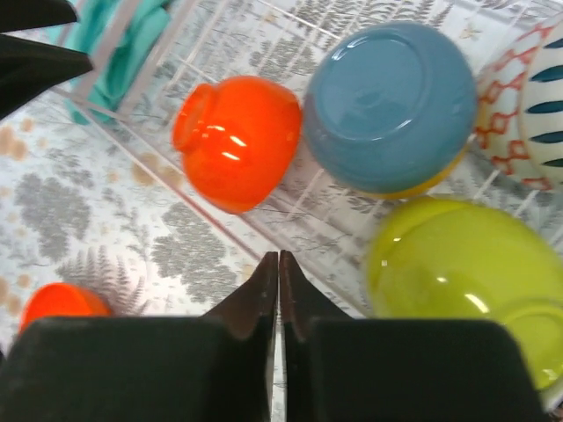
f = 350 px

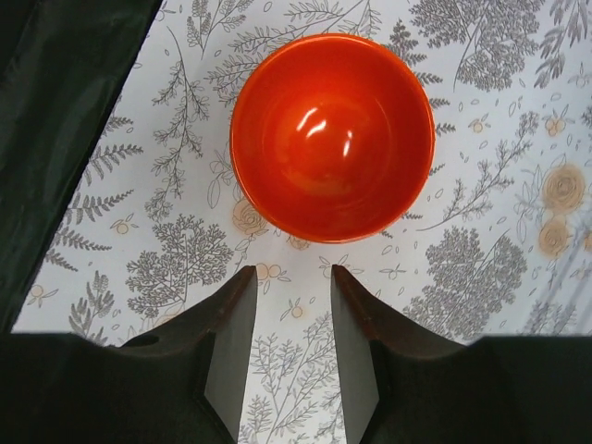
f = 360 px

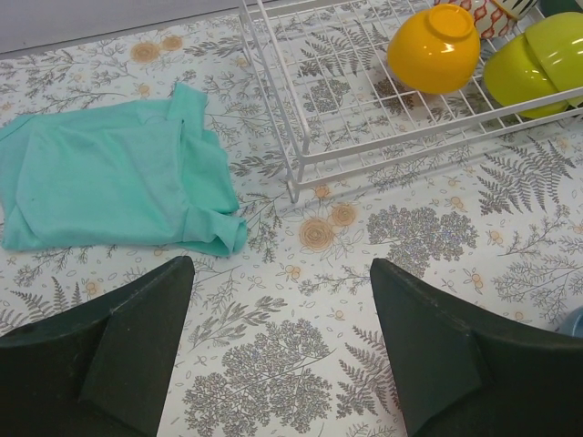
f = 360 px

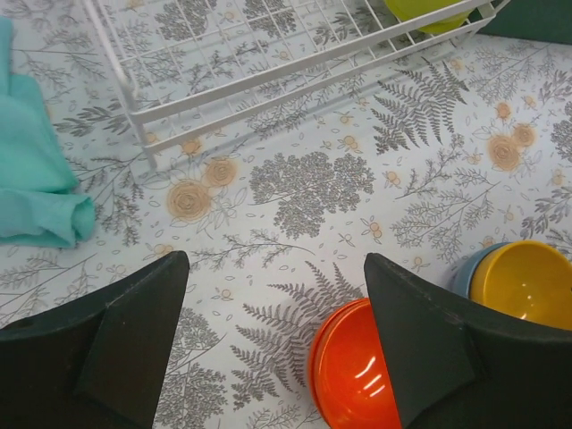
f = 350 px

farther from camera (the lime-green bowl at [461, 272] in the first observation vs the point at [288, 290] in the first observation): lime-green bowl at [461, 272] in the first observation
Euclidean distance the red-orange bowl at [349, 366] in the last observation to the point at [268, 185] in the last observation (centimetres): 18
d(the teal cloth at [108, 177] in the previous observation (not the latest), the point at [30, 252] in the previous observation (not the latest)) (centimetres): 12
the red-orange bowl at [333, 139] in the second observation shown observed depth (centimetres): 24
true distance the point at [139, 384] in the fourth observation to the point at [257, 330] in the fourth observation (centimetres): 22
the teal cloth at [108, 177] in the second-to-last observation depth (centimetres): 41
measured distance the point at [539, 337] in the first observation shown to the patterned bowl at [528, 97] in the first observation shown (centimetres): 13
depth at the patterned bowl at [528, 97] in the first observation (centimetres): 19
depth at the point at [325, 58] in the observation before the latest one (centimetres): 51
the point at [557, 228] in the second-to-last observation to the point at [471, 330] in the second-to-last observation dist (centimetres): 46
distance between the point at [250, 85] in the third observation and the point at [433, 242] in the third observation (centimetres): 31
